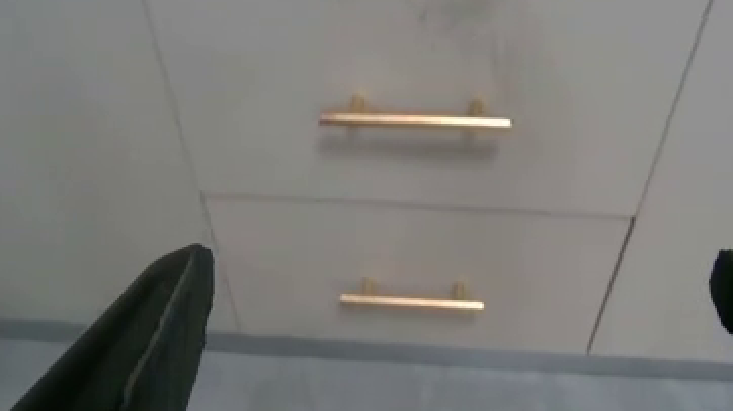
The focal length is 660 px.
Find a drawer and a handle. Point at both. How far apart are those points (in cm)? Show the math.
Drawer: pixel (292, 31), depth ≈ 48.2 cm
Handle: pixel (355, 116), depth ≈ 52.6 cm
Gap across the image ≈ 6.6 cm
Depth gap = 52.6 - 48.2 = 4.4 cm
Distance = sqrt(gap across the image^2 + depth gap^2) = sqrt(6.6^2 + 4.4^2) = 7.9 cm
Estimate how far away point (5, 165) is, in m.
0.60
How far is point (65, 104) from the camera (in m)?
0.54
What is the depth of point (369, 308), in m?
0.74
